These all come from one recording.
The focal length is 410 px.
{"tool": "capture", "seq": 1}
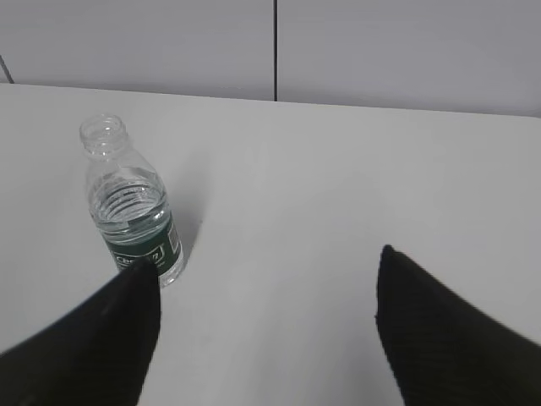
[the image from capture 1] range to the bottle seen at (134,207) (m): 0.318
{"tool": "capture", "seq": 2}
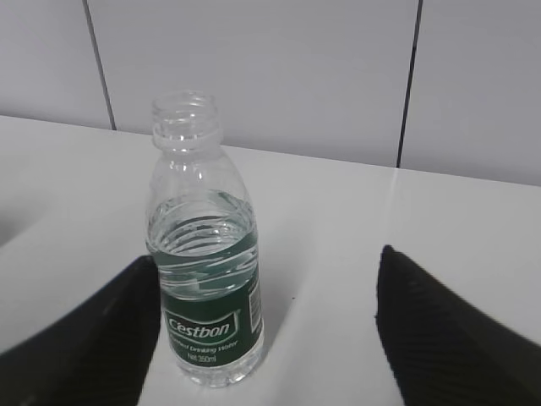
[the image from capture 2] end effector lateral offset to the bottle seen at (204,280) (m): 0.031 left
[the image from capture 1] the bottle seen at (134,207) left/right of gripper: left
